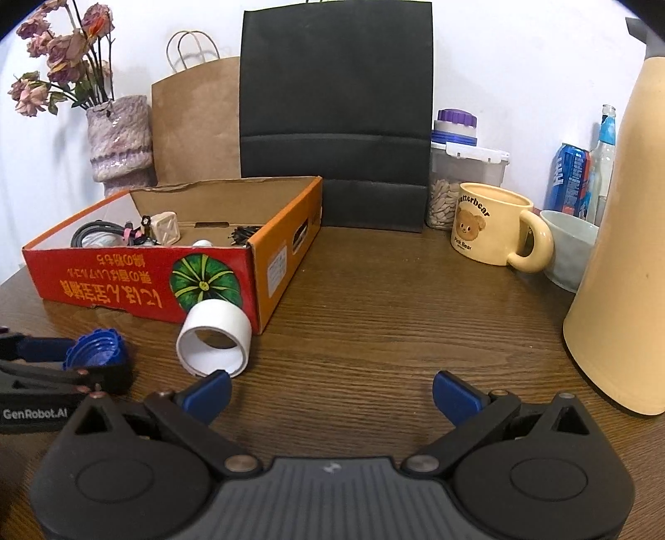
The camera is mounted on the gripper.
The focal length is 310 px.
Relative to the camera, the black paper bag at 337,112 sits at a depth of 335 mm.
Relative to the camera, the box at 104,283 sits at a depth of 214 mm.
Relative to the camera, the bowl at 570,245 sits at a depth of 245 mm.
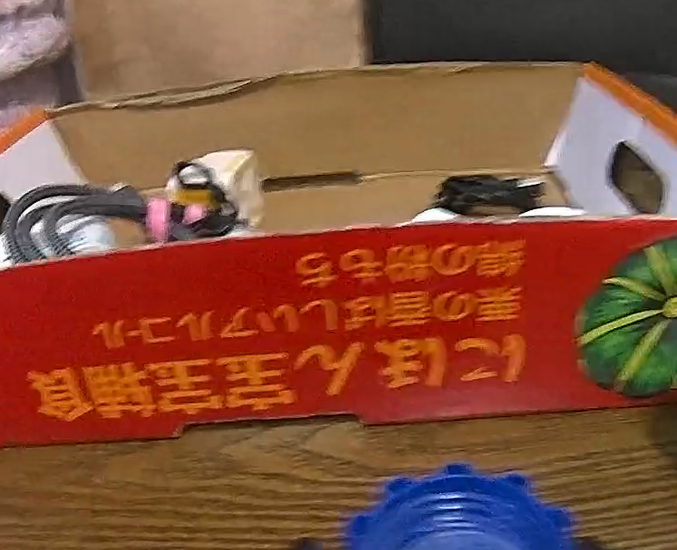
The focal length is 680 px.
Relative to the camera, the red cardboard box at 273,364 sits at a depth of 194 mm.
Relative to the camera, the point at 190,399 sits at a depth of 201 mm.
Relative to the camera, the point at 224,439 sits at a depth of 208 mm.
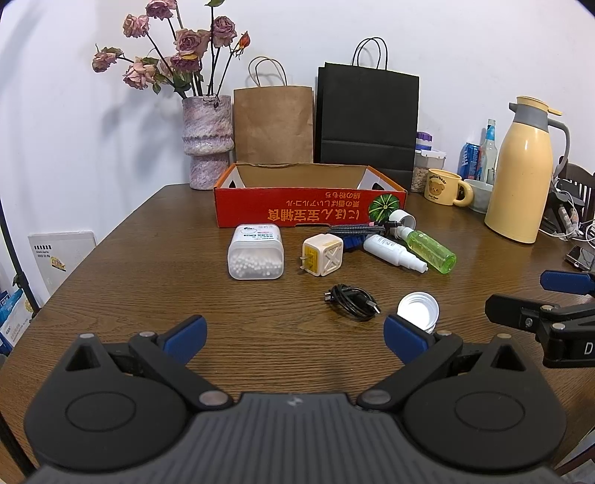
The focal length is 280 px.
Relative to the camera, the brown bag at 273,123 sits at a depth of 651 mm.
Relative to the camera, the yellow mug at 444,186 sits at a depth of 617 mm.
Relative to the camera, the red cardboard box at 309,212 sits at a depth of 456 mm.
